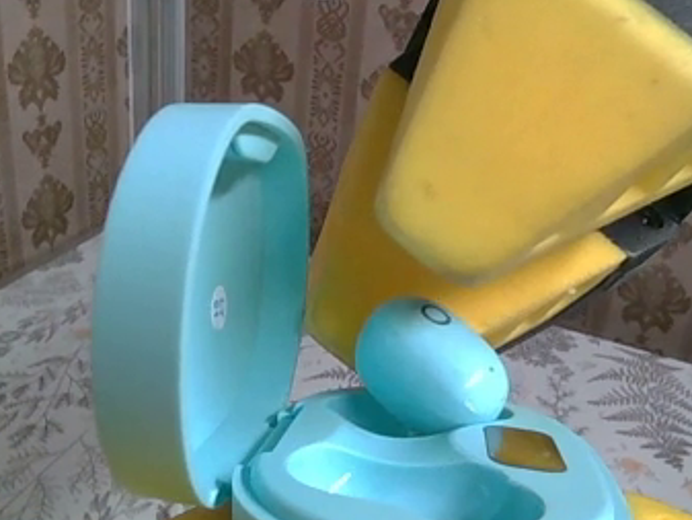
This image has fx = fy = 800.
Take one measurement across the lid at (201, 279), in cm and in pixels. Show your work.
True size ≈ 3.6 cm
Edges: (183, 503), (216, 105)
Size in the image = √((216 − 183)² + (503 − 105)²) = 399 px
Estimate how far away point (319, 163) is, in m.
0.823
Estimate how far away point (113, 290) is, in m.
0.064
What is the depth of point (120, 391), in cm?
6.6
